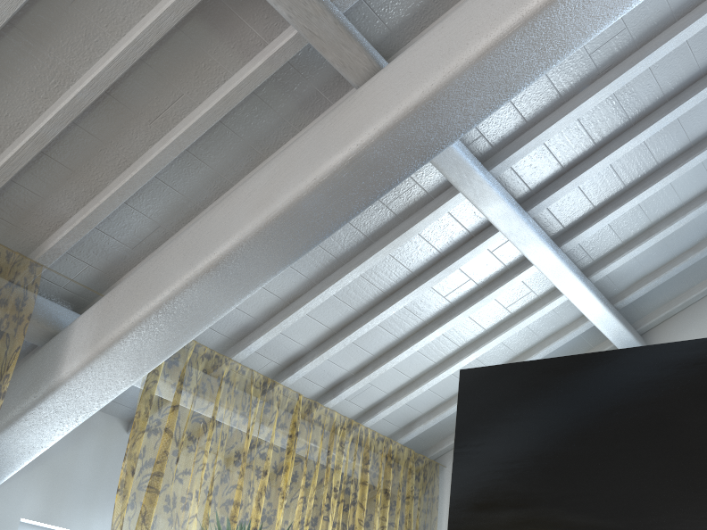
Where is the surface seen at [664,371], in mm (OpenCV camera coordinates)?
(1418, 486, 3552)

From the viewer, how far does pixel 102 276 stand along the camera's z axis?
400 centimetres

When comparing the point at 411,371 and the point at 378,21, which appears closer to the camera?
the point at 378,21

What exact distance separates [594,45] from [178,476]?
828cm

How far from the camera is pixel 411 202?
4.13m

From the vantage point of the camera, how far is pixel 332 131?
317cm

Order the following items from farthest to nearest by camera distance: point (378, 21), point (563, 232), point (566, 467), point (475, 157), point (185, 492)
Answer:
point (185, 492)
point (563, 232)
point (475, 157)
point (566, 467)
point (378, 21)

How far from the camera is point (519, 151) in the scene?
156 inches

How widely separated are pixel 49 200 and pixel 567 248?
281 cm

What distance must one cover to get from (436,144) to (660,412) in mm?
1582

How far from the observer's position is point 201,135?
3.46 metres

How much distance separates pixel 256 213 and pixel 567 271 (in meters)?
2.01

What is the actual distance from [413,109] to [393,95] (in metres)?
0.11

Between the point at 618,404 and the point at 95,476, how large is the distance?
9.80 feet

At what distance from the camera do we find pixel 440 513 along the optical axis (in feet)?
19.2

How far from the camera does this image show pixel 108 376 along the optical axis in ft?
12.0

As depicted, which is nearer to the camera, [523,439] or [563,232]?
[523,439]

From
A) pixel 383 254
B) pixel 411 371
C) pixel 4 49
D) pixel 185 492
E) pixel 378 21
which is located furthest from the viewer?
pixel 185 492

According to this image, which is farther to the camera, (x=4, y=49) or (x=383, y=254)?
(x=383, y=254)

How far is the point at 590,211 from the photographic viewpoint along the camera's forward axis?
14.8 feet

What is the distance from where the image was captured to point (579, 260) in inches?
190

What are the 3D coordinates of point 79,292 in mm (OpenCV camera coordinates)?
(-1378, 138, 4039)

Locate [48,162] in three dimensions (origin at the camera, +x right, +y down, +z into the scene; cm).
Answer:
(-131, -44, 346)
